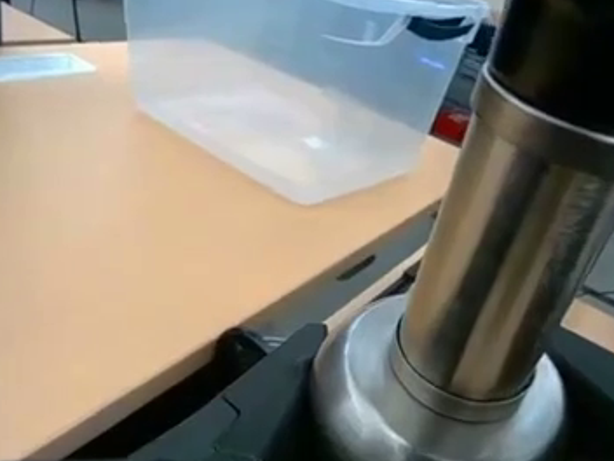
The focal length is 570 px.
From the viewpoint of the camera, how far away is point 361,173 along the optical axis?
2.473 ft

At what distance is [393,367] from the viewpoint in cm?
7.9

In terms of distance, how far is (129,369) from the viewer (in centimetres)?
45.8

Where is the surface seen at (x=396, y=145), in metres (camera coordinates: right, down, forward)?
(0.124, -0.115, 0.768)

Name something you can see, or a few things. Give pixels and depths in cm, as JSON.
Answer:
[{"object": "rounded bulge", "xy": [431, 437], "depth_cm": 7.3}]

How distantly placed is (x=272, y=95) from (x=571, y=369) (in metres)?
0.624

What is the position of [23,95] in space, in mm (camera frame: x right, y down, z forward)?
(-394, -189, 863)

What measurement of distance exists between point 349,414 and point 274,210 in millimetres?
624

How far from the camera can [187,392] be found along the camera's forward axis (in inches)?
18.87

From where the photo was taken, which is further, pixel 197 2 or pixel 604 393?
pixel 197 2

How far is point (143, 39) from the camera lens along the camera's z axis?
31.66 inches

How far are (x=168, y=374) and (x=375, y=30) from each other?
0.383 m

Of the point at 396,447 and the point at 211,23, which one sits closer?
the point at 396,447

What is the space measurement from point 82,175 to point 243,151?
18.9 cm

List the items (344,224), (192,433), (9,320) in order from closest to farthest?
(192,433) → (9,320) → (344,224)

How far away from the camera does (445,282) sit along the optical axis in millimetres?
69

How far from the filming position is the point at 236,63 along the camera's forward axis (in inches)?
27.34

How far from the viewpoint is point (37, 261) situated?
0.555 metres
